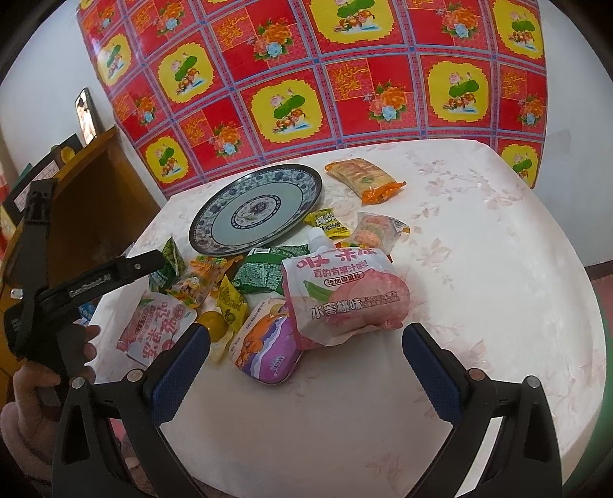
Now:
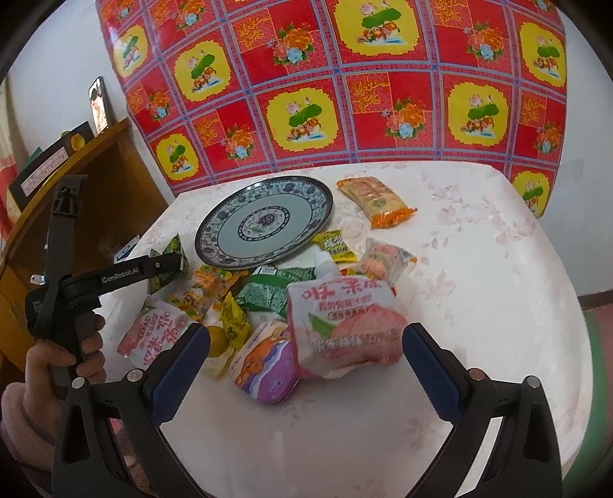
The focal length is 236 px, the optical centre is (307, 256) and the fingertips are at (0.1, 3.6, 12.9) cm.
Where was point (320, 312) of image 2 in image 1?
[316, 279]
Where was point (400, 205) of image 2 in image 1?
[388, 180]
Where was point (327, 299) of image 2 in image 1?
[322, 267]
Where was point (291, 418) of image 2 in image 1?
[295, 397]
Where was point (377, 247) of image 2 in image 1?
[368, 218]
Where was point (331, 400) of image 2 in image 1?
[336, 373]
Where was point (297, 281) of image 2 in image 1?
[291, 257]
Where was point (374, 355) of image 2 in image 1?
[375, 319]
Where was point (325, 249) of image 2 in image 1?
[318, 226]
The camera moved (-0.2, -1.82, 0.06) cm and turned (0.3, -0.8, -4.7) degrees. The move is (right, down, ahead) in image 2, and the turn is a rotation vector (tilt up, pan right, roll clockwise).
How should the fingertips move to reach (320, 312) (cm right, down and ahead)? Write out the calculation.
In image 1: (316, 279)
Lens distortion: small
Corrected for the turn = (316, 279) rotated by (-0.3, 0.8, 4.7) degrees = (317, 281)
Parallax in y = 281 - 312 = -31 px
Pixels from centre = 281 - 256 = 25 px
Depth = (focal length · move down - pixels from centre · move ahead) / parallax = (236 · (-1.82) - 25 · 0.06) / (-31) = (-429.52 - 1.5) / (-31) = -431.02 / (-31) = 13.9 cm
Right of the camera = (x - centre x) · depth / focal length = (320 - 307) · 13.9 / 236 = 0.8 cm
Down from the camera = (y - centre y) · depth / focal length = (312 - 256) · 13.9 / 236 = 3.3 cm
Offset = (right, down, depth) - fingertips = (0.8, 3.3, 13.9) - (0.1, 3.6, 12.9) = (0.7, -0.3, 1.0) cm
Between the fingers? maybe
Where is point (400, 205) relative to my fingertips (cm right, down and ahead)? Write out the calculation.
In image 1: (388, 180)
Lens distortion: too large to triangulate
Depth by eye ≈ 22.4 cm
Right of the camera ≈ 9.4 cm
Down from the camera ≈ -5.3 cm
Offset = (right, down, depth) - fingertips = (9.4, -5.3, 22.4) - (0.1, 3.6, 12.9) = (9.3, -8.9, 9.5) cm
Between the fingers? no
